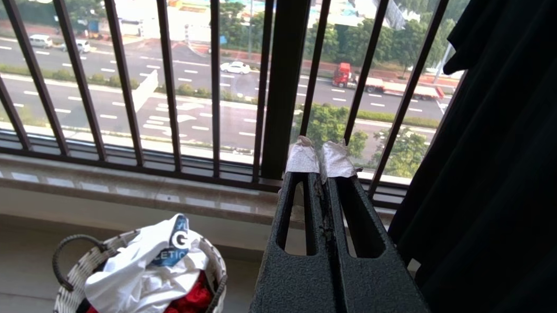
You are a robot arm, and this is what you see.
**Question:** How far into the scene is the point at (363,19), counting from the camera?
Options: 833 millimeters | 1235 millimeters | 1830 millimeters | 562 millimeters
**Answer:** 833 millimeters

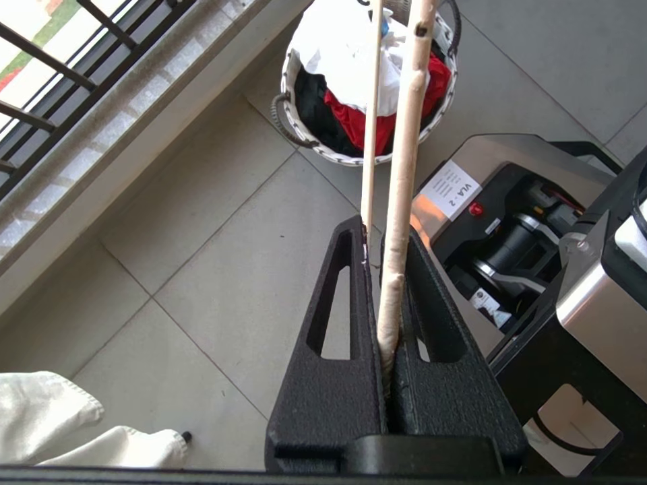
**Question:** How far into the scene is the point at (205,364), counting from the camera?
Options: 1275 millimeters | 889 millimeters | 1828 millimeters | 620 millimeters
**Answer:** 1275 millimeters

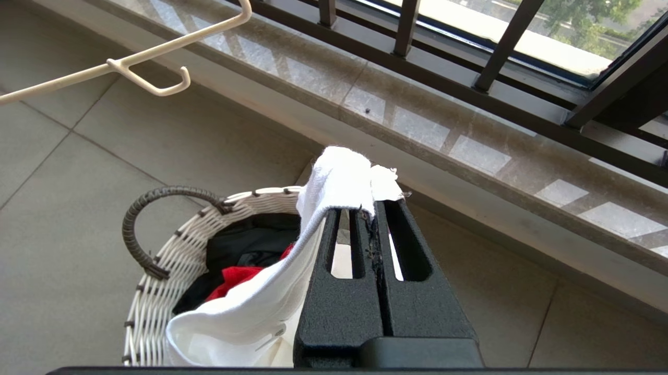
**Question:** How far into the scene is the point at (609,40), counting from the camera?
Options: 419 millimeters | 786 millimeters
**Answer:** 419 millimeters

